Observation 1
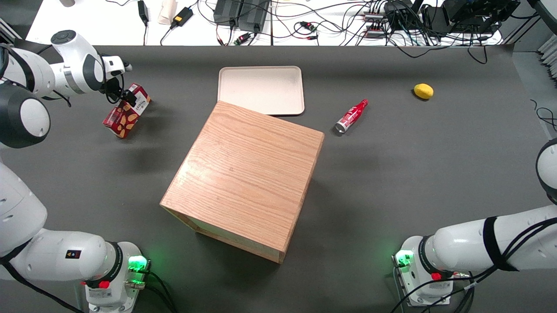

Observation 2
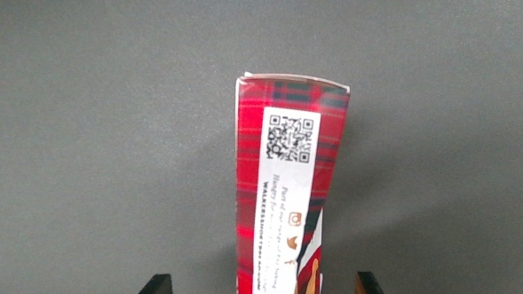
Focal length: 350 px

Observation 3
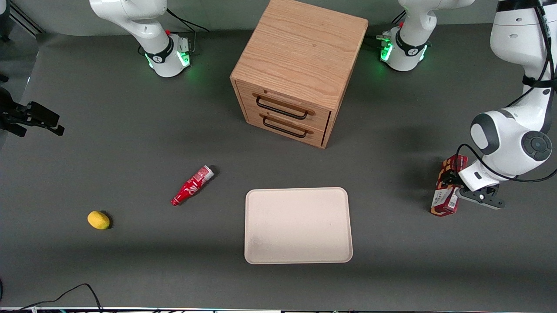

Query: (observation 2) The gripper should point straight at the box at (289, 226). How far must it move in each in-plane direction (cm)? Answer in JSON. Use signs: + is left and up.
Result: {"left_cm": -1.3, "up_cm": 4.0}
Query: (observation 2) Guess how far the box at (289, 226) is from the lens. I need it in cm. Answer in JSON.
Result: {"result_cm": 11.6}
